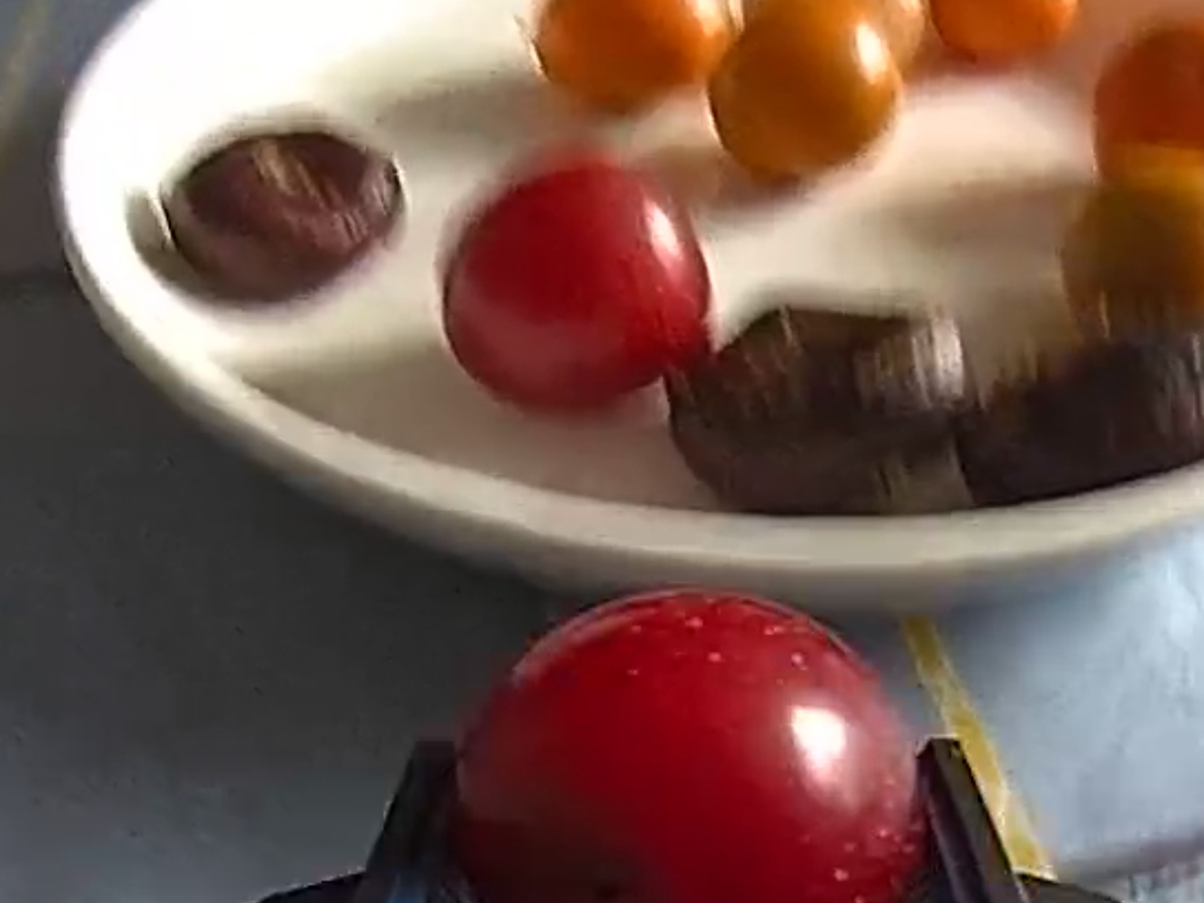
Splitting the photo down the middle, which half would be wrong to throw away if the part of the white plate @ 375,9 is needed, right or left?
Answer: left
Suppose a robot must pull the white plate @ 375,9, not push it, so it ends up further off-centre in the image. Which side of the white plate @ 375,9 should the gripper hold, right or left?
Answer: left
